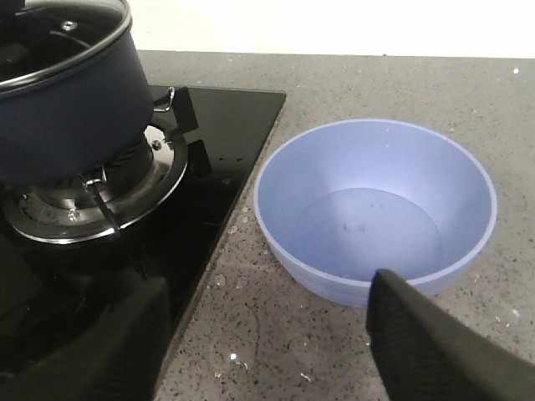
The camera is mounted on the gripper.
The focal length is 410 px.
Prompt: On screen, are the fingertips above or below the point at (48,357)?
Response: above

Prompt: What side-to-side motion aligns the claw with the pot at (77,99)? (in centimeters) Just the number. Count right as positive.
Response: -12.8

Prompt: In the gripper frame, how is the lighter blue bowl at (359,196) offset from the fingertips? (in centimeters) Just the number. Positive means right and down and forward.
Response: 7.3, 4.7, 20.5

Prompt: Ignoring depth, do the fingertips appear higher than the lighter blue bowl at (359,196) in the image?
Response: no

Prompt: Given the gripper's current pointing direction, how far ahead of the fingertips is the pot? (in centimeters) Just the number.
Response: 18.5

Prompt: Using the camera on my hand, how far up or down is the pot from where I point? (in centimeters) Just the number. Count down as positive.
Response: -3.1

